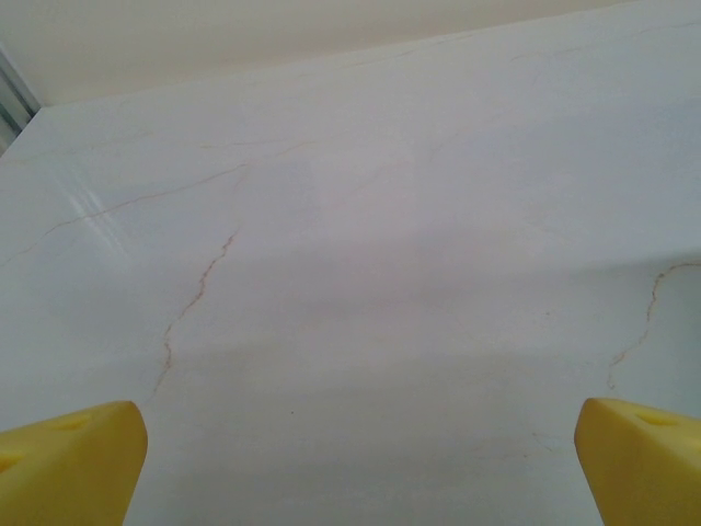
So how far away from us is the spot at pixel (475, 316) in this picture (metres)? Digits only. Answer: 0.185
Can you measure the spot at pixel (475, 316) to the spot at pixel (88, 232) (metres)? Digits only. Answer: 0.232
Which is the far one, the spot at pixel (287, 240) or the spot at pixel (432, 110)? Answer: spot at pixel (432, 110)
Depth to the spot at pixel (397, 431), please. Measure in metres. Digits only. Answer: 0.157
